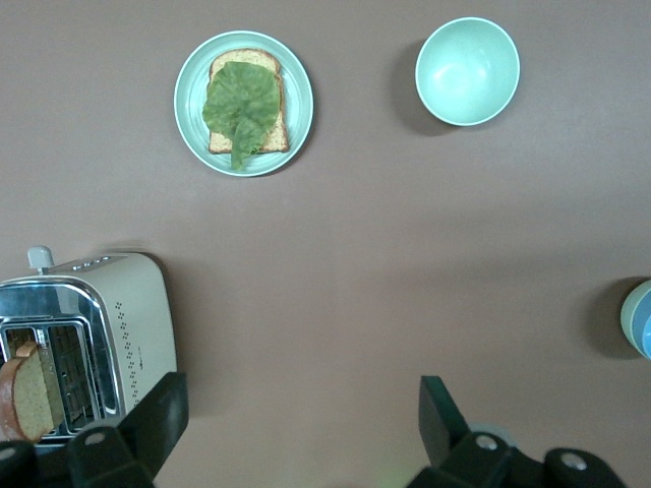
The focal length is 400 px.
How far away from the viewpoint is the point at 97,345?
0.46m

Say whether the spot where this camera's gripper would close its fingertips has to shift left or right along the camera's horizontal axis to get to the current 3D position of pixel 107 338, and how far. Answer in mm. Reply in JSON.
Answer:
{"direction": "left", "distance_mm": 252}

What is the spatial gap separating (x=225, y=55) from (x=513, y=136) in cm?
43.1

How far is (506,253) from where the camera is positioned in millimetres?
604

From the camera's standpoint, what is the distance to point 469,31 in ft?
1.70

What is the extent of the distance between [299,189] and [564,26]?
0.44 meters

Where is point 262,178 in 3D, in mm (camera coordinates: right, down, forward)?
(-100, -106, 599)

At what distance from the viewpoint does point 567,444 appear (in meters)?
0.65

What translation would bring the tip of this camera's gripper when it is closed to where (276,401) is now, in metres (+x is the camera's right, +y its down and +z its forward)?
(-0.078, 0.194, 0.494)

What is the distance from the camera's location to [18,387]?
0.44m

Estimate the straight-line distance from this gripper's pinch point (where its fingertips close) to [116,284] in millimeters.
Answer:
427

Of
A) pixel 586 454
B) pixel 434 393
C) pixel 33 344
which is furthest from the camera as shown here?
pixel 33 344

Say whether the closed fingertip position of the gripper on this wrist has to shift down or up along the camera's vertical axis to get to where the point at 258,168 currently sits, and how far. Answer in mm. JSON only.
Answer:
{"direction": "up", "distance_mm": 181}

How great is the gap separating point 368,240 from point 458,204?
0.475 feet

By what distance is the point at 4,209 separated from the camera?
61.7 centimetres

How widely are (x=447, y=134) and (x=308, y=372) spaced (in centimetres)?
43.1

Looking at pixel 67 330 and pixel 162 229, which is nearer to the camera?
pixel 67 330

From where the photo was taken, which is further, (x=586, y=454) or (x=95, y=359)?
(x=95, y=359)

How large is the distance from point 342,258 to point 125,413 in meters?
0.36

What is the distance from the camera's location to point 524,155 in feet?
1.90

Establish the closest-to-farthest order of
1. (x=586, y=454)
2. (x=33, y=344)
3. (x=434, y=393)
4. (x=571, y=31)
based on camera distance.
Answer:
1. (x=586, y=454)
2. (x=434, y=393)
3. (x=33, y=344)
4. (x=571, y=31)

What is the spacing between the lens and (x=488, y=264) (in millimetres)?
607

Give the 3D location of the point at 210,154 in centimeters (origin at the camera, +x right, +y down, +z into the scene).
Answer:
(-17.5, -13.9, 57.9)

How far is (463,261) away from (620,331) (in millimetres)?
277

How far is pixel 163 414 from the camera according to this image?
129 mm

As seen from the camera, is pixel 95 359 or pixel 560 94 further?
pixel 560 94

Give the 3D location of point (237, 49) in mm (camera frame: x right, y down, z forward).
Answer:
(-128, -280, 550)
